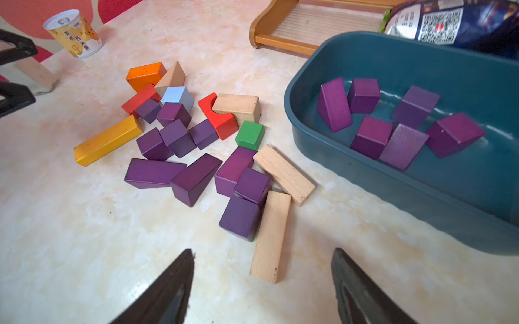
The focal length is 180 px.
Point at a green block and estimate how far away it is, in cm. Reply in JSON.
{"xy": [251, 132], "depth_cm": 23.5}
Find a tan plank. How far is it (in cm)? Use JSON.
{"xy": [271, 234], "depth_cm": 17.3}
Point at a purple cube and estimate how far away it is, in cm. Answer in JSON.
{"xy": [455, 132], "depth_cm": 18.1}
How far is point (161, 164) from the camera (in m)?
0.231
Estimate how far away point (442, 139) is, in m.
0.189
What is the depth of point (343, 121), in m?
0.231
